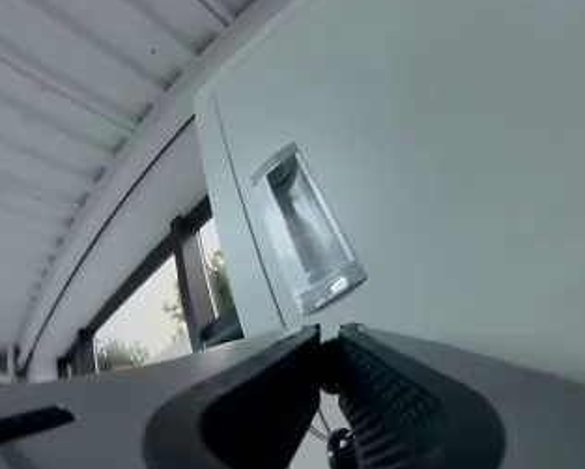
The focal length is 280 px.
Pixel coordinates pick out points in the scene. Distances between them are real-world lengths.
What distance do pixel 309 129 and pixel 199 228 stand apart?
1.53 metres

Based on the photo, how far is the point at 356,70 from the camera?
16.9 centimetres

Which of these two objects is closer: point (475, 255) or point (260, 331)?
point (475, 255)

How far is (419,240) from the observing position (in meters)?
0.13

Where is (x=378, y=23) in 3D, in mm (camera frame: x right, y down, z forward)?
(60, -154, 167)

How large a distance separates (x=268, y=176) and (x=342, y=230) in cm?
7.3

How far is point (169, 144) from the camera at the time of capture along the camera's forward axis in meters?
1.30

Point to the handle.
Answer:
(309, 228)

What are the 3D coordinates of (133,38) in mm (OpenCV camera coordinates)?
(-725, -823, 1000)

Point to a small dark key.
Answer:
[342,460]

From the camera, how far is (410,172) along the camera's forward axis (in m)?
0.14

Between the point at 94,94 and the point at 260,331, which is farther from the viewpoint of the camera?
the point at 94,94

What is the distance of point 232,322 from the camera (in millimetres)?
1168

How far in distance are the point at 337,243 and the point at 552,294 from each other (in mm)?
104

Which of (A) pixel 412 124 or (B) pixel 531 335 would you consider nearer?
(B) pixel 531 335

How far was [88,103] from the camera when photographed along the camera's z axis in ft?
3.83

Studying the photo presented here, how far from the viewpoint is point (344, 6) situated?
19.1cm

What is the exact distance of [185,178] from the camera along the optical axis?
142.9cm

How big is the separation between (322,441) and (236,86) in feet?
0.94
